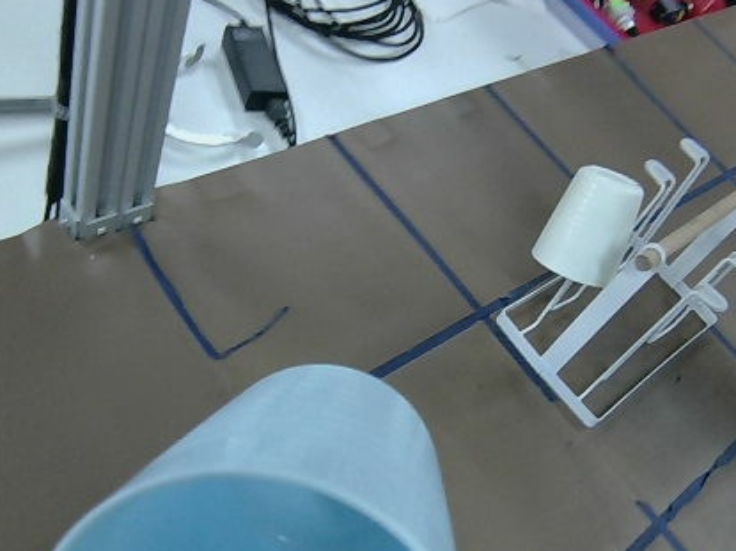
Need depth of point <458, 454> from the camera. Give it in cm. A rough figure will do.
Roughly 65 cm
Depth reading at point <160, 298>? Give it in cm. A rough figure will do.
Roughly 65 cm
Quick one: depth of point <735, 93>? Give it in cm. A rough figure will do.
Roughly 116 cm
